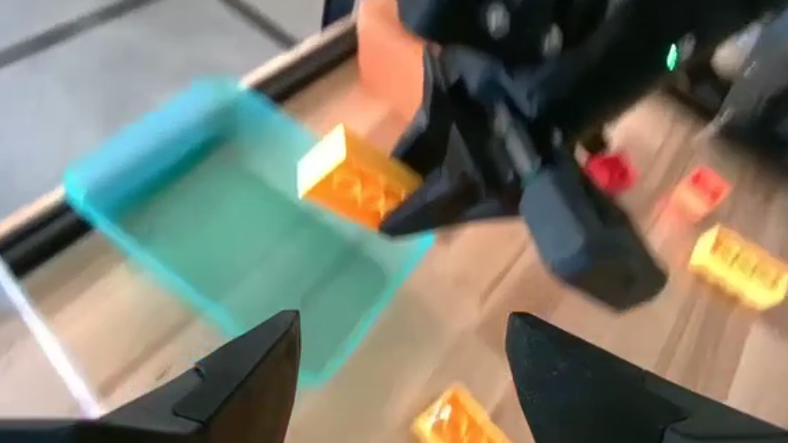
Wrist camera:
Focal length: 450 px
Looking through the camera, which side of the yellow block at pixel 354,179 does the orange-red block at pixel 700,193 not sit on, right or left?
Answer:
Left.
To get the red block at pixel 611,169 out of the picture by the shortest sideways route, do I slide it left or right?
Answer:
Right.
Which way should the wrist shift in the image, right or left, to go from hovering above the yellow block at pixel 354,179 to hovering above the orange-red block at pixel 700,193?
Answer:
Right.
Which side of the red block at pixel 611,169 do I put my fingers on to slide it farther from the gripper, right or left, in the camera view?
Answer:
Left.
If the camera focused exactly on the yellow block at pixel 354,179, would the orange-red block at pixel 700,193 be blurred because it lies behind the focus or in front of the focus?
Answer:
Behind the focus.
